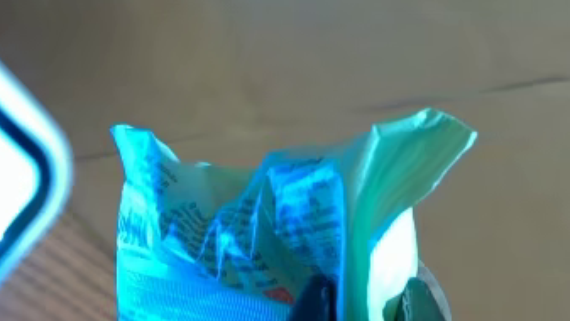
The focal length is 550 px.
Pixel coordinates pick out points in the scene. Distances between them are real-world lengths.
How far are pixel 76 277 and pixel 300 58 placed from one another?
17.1 cm

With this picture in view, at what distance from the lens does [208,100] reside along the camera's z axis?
264 millimetres

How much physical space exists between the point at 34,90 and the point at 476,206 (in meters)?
0.224

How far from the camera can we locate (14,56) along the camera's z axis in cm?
26.3

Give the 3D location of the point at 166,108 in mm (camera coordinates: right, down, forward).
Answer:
(-55, -25, 273)

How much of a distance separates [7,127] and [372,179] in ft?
0.420

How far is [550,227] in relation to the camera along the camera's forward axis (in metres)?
0.274

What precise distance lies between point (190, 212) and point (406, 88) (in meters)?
0.142

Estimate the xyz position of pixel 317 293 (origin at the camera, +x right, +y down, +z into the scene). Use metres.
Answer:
(0.005, 0.021, 0.088)

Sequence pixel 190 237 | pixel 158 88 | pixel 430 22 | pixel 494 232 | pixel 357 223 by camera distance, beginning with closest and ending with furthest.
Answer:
pixel 357 223 → pixel 190 237 → pixel 430 22 → pixel 158 88 → pixel 494 232

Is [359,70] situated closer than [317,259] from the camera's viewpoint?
No

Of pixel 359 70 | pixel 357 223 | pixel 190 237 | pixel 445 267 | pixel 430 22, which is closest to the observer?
pixel 357 223

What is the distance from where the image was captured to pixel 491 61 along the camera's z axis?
21.4cm

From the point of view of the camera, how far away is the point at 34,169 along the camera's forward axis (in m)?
0.183

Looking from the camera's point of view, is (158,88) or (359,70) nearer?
(359,70)

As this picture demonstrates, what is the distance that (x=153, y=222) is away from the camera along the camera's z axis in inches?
4.84

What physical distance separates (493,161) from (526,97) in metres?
0.041

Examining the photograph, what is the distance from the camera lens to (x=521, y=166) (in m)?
0.250

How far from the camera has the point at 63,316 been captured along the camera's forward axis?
0.299 m

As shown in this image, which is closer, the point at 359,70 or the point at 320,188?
the point at 320,188

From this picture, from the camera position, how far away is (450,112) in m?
0.238

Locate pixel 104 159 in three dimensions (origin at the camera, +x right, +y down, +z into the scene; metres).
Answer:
(-0.094, -0.001, 0.308)

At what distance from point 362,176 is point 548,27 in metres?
0.149
